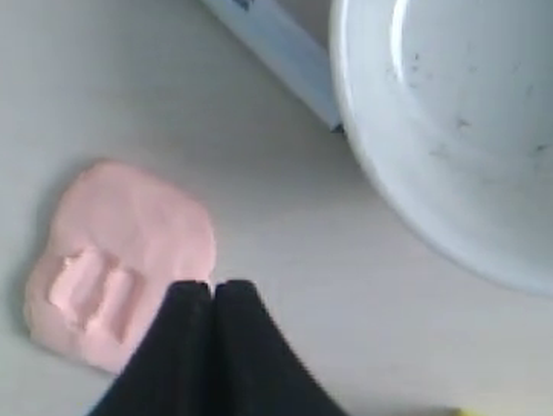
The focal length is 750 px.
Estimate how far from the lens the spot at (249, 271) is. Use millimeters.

247mm

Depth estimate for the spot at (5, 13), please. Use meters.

0.225m

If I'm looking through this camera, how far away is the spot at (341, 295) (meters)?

0.251m

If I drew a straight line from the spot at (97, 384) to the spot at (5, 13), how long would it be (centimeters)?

12.3cm

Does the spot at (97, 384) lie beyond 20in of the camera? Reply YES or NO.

NO

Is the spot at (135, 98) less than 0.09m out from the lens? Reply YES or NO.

NO

